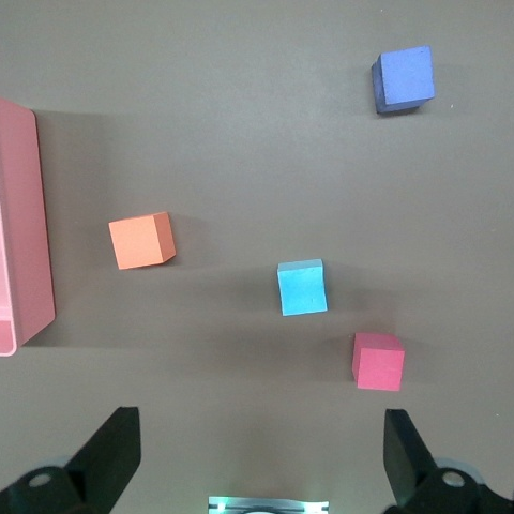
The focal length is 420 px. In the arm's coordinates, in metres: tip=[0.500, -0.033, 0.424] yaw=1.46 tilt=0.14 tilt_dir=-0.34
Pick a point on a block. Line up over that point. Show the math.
Block: at (142, 238)
Going straight down, the gripper lands at: (292, 238)
Offset right in the image ≈ -0.188 m
Offset up in the image ≈ 0.014 m
Image right, in the arm's axes = (cos(yaw), sin(yaw)) = (cos(1.46), sin(1.46)) = (0.111, 0.994)
Image up, in the arm's axes = (-sin(yaw), cos(yaw)) = (-0.994, 0.111)
Move = offset right × image right + offset up × image up = -0.188 × (0.111, 0.994) + 0.014 × (-0.994, 0.111) = (-0.035, -0.185) m
New position = tip + move = (0.500, -0.033) + (-0.035, -0.185) = (0.465, -0.218) m
Length of the move = √((-0.035)² + (-0.185)²) = 0.188 m
Lined up already (within 0.02 m)? 0.188 ≥ 0.02, so no
